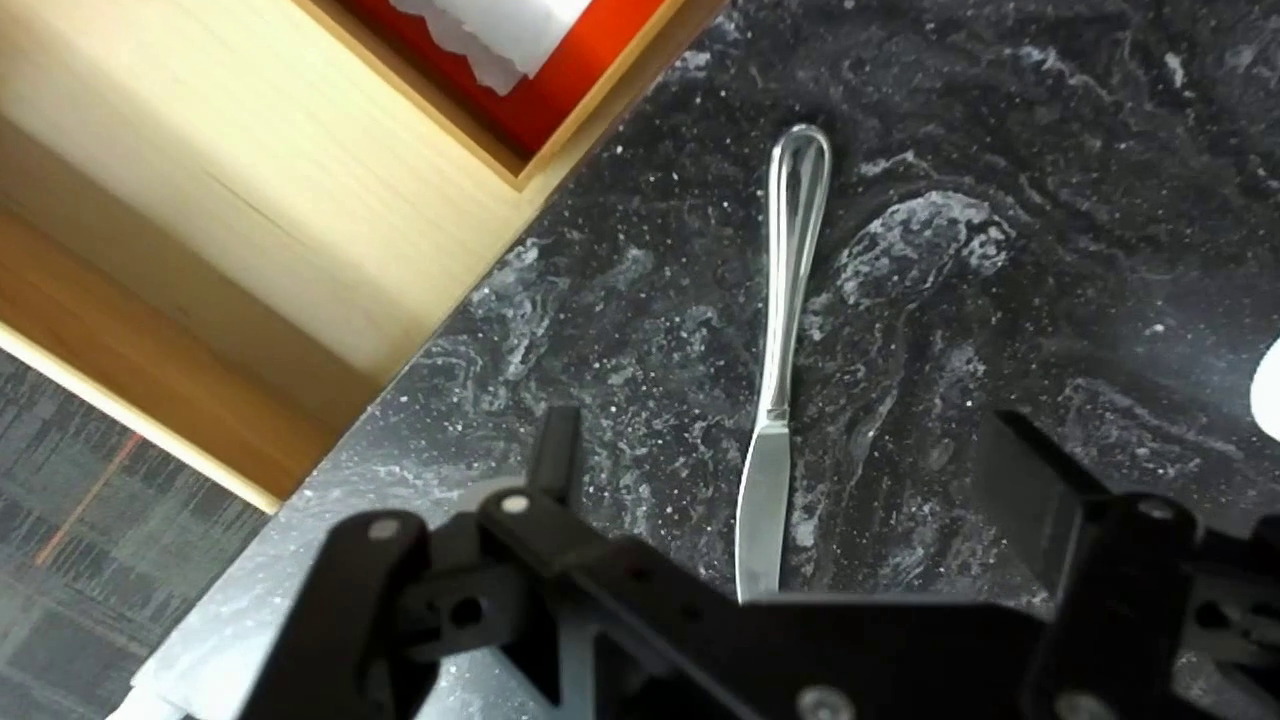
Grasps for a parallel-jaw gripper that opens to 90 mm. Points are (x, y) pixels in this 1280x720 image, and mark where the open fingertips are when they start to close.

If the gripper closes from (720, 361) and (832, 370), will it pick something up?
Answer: Yes

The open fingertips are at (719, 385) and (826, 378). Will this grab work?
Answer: Yes

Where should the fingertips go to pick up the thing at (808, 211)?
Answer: [[731, 382], [815, 383]]

